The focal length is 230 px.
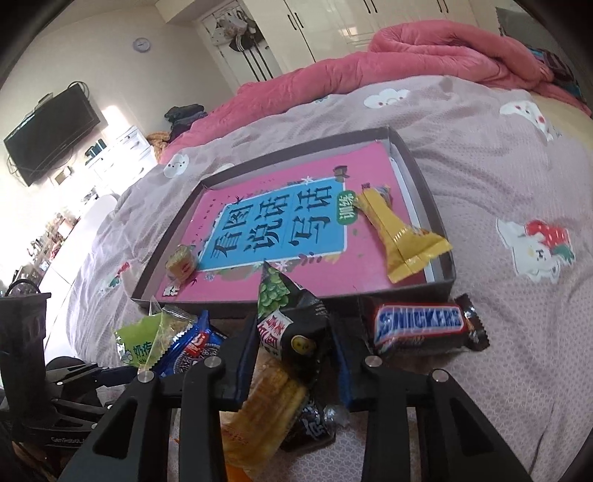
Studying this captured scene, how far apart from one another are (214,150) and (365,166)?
0.371 m

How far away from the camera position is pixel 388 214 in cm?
13.3

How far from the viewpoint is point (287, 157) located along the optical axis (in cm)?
29.5

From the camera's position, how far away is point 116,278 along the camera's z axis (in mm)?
322

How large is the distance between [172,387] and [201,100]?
3082 mm

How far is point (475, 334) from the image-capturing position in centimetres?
9.1

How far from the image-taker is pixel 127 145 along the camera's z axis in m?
1.145

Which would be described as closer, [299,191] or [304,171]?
[299,191]

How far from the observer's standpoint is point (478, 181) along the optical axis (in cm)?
15.8

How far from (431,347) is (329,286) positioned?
0.088m

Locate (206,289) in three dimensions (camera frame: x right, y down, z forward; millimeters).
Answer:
(-88, 30, 215)

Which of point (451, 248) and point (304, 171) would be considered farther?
point (304, 171)

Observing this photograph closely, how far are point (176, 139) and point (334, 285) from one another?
2.943ft

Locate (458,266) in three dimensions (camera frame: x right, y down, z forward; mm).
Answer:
(116, 5, 130)

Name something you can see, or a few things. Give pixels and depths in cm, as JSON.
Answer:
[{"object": "box", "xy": [437, 217], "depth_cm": 13.0}]

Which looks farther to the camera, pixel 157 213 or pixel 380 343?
pixel 157 213

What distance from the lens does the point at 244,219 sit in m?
0.266

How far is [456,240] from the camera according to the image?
142mm
